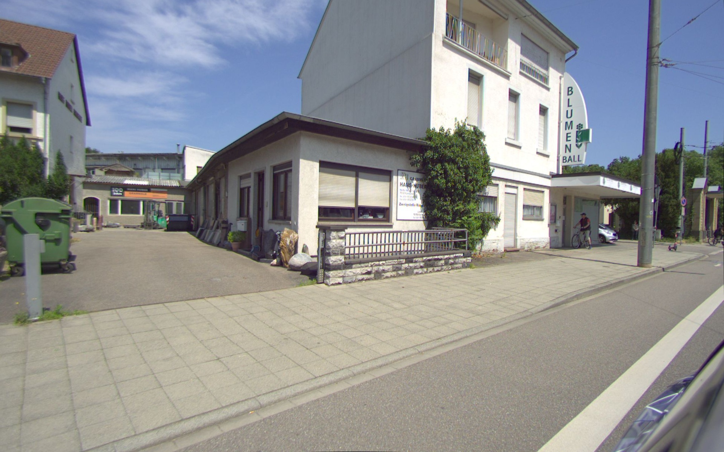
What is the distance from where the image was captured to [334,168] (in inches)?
389

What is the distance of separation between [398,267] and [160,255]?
21.6 feet

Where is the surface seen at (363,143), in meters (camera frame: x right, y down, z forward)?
(0.18, -2.08, 10.36)

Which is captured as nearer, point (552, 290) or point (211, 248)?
point (552, 290)

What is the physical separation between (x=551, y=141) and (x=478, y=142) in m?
6.55

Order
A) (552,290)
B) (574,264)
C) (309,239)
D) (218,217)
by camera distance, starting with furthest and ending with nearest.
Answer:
(218,217), (574,264), (309,239), (552,290)

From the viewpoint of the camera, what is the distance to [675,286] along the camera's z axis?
914cm

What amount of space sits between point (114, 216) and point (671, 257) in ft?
118

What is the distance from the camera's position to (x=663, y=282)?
984 centimetres

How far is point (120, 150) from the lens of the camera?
40.5 metres

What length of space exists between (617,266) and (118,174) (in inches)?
1600

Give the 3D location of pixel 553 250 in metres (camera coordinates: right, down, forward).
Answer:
(8.96, 1.25, 17.07)

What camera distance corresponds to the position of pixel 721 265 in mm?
14088

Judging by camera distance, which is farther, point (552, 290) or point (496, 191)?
point (496, 191)

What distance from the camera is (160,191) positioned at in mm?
31680

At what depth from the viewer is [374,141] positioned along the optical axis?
1031cm

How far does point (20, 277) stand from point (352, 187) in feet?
23.8

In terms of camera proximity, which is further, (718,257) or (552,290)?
(718,257)

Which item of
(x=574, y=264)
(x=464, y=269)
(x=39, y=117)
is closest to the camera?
(x=464, y=269)

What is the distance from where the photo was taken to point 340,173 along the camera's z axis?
32.9ft

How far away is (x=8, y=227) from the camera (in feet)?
22.4

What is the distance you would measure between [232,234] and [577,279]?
985 cm

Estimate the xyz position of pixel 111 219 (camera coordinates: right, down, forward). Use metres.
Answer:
(-19.76, -0.22, 30.04)
